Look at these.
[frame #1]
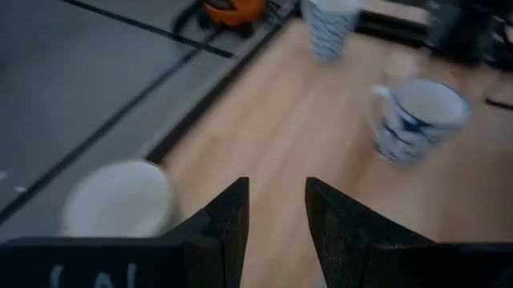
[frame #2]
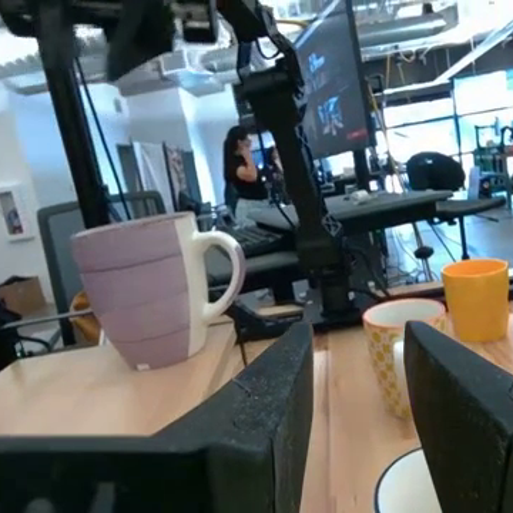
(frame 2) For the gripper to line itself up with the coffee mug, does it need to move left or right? Left
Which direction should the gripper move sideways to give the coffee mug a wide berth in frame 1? Left
